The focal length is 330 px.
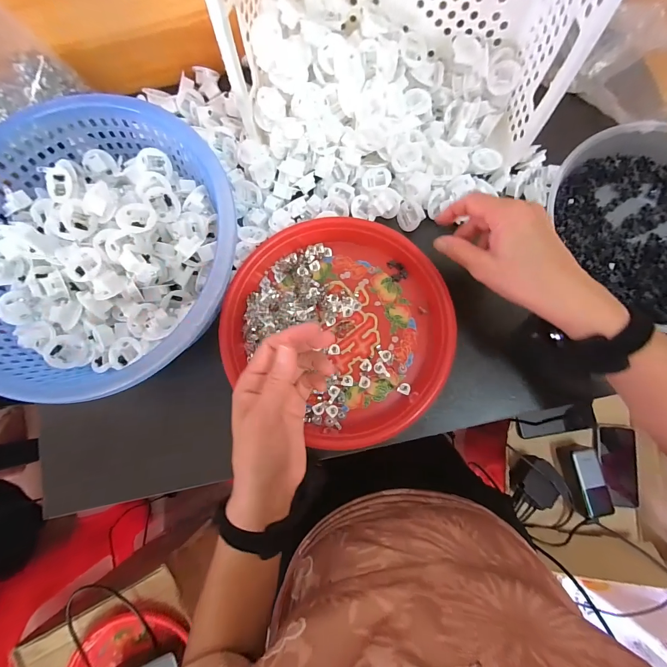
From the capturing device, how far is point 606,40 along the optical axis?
0.39 metres

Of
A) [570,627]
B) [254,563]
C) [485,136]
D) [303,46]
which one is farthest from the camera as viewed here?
[485,136]

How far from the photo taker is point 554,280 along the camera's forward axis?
0.25 metres

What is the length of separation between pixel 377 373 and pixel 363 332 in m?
0.05

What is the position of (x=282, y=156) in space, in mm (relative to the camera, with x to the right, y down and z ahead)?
(-58, -202, 371)

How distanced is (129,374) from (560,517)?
32.90 inches

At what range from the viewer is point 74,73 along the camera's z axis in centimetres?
37.7

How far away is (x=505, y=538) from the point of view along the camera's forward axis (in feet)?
1.14

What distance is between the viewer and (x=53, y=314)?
1.030 feet

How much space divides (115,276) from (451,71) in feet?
1.42

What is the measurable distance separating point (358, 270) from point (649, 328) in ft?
0.83

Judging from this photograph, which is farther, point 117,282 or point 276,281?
point 276,281

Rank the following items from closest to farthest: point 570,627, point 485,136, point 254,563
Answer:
point 570,627, point 254,563, point 485,136

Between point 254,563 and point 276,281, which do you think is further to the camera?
point 276,281

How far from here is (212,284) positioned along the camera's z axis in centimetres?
27.5

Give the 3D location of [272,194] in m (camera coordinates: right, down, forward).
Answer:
(-0.073, -0.165, 0.387)

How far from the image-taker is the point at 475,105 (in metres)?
0.37

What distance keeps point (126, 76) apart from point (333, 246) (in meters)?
0.36

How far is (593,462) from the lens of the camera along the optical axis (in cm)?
65.3

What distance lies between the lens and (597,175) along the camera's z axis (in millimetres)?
379

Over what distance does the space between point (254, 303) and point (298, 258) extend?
0.242 feet

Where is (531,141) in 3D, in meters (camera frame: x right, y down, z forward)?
(0.209, -0.203, 0.346)
